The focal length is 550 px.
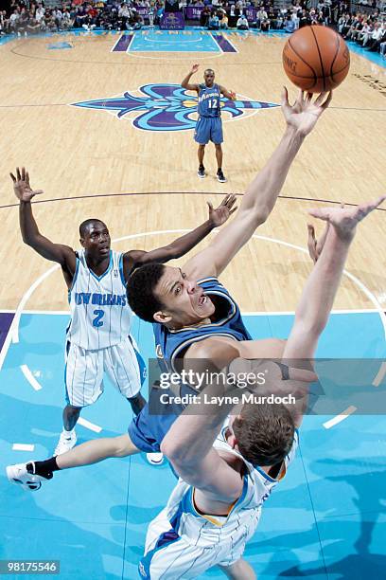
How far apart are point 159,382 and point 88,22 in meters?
28.5

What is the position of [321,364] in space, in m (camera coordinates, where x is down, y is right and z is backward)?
(0.72, 1.25, -5.35)

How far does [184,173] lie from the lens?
32.9 ft

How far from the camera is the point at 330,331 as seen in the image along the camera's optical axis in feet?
19.3

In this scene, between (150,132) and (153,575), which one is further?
(150,132)

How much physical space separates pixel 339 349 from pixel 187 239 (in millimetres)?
2308

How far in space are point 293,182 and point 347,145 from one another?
266cm

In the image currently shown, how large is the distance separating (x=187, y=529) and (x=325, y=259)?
169cm

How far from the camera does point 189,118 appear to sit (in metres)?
13.2

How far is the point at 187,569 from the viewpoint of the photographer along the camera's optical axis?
289 centimetres

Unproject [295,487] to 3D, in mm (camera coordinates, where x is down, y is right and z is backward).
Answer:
(1507, 784, -4203)

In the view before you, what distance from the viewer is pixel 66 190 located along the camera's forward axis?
30.3ft

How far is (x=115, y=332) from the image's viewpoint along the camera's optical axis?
165 inches

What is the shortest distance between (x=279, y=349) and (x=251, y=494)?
2.39ft

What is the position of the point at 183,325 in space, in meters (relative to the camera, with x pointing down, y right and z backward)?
(0.18, -0.05, -2.75)

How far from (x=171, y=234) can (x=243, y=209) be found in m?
4.96

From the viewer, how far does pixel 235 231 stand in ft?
9.30

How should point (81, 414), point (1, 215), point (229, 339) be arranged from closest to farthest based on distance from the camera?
1. point (229, 339)
2. point (81, 414)
3. point (1, 215)

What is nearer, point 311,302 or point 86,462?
point 311,302

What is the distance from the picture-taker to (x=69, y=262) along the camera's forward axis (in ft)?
13.6

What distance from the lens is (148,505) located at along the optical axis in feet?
13.3

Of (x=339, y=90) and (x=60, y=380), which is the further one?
(x=339, y=90)

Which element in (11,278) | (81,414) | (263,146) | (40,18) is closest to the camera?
(81,414)
